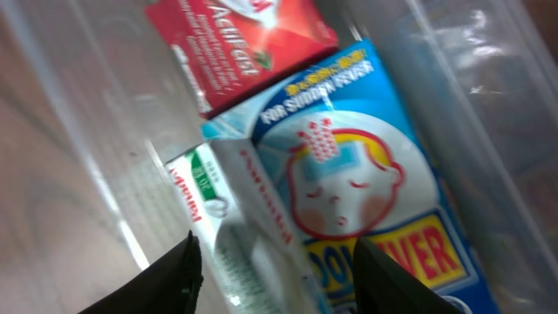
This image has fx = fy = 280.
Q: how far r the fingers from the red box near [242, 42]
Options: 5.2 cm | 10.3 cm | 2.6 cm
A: 10.3 cm
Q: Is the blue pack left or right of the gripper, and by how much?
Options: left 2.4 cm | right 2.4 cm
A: right 2.4 cm
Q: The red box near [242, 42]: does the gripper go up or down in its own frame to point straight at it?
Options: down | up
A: up
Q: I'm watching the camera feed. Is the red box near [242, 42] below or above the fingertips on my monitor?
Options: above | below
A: above
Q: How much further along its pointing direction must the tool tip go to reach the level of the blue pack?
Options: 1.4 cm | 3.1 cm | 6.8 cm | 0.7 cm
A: 6.8 cm
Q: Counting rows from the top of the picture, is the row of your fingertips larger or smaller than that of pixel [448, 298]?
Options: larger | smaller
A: smaller
